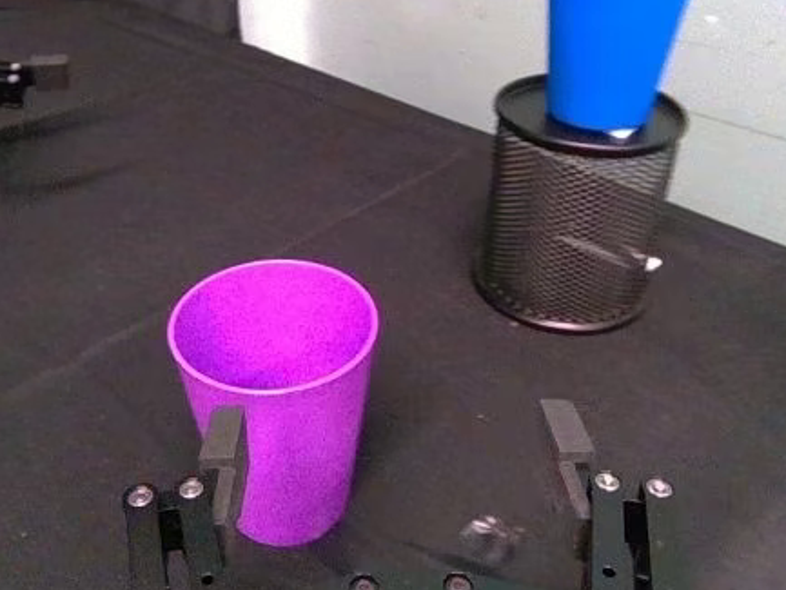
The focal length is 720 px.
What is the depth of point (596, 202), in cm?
30.1
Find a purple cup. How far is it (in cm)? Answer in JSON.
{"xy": [275, 338], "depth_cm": 26.0}
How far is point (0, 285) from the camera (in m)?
0.369
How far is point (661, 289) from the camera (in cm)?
36.3
